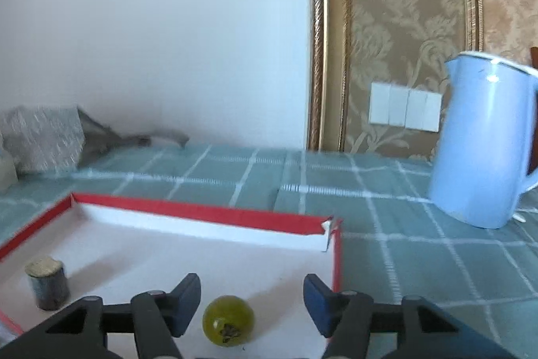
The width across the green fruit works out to 33 mm.
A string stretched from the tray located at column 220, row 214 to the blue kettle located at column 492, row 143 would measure 354 mm.
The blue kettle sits 282 mm from the camera.
